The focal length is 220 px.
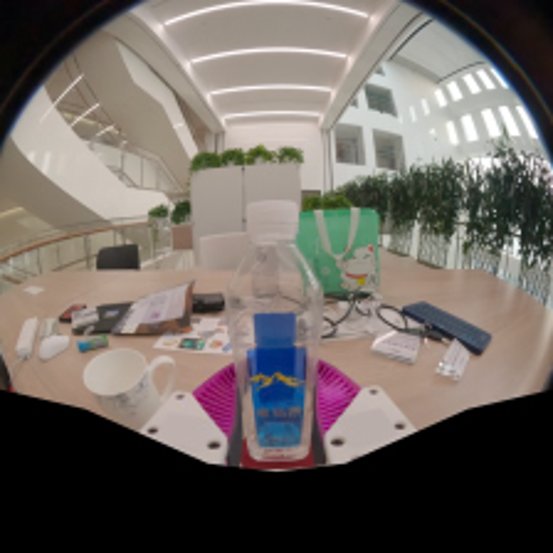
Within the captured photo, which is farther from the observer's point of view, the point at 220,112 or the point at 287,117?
the point at 287,117

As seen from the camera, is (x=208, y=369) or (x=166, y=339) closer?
(x=208, y=369)

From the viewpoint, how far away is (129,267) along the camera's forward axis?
4.421ft

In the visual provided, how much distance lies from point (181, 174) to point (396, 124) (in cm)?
615.7

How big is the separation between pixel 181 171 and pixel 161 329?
6.078 metres

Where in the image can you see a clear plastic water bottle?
[277, 317]

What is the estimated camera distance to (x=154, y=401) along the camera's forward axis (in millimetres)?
178

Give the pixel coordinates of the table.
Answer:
(470, 361)

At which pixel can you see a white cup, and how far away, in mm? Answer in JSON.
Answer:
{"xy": [124, 376], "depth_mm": 195}

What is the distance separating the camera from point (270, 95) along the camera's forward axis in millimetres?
4640

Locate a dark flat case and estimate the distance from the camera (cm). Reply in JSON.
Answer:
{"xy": [455, 324], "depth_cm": 38.1}

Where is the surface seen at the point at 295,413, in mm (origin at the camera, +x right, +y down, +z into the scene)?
(10, 77, 102)

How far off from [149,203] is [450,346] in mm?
5209

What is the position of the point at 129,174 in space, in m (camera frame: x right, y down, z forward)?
(-3.086, -2.108, 3.294)

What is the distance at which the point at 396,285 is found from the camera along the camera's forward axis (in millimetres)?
744

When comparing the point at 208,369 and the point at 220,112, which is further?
the point at 220,112

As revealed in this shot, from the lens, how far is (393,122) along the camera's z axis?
4084 millimetres

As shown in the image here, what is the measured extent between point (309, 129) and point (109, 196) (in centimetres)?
658.4

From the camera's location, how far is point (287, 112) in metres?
5.902

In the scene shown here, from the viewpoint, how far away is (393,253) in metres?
3.549

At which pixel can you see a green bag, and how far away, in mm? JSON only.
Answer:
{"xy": [339, 243], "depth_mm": 586}

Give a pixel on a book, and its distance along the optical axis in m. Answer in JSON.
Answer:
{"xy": [156, 309], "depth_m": 0.509}

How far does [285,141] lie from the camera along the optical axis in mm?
6364
